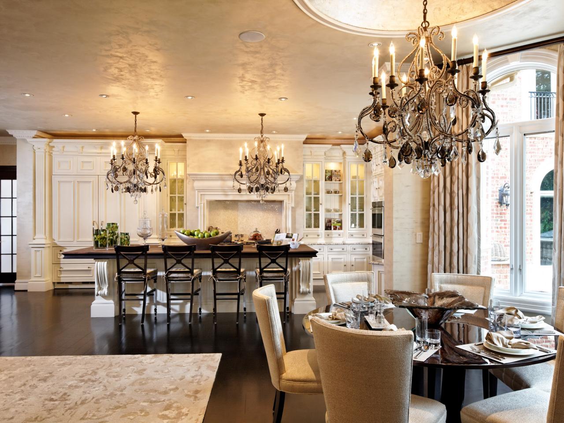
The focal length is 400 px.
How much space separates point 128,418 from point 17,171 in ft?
21.6

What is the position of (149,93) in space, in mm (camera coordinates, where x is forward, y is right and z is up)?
(5082, -1673, 1490)

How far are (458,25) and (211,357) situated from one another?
365cm

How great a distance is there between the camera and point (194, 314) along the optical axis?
5.54 meters

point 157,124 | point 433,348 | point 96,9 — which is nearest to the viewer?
point 433,348

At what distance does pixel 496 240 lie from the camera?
13.3 ft

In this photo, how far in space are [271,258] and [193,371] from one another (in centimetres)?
193

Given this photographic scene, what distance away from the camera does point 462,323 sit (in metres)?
2.50

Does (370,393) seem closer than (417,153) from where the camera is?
Yes

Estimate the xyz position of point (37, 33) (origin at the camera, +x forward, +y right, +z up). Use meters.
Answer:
(3.36, -2.04, 1.48)

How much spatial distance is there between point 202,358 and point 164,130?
4832 mm

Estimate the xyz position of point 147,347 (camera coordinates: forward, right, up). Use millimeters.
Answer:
(4242, -1411, -1429)

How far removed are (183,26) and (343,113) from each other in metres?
3.48

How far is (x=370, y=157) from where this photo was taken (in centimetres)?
230

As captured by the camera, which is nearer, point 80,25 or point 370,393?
point 370,393

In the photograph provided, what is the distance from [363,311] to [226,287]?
353 centimetres

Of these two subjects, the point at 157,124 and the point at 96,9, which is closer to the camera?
the point at 96,9

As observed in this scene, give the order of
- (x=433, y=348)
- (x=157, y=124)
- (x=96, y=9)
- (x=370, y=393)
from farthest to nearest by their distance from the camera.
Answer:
(x=157, y=124) → (x=96, y=9) → (x=433, y=348) → (x=370, y=393)

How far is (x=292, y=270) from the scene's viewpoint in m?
5.70

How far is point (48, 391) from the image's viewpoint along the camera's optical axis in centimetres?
316

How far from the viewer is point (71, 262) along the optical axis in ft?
25.4

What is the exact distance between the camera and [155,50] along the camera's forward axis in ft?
12.2

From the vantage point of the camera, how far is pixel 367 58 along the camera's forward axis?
156 inches
